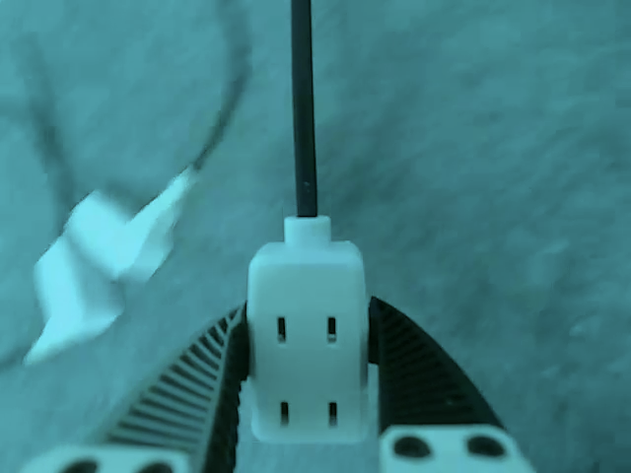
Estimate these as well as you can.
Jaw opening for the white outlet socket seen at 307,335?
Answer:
3.2 cm.
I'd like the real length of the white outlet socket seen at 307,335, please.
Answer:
6.0 cm.
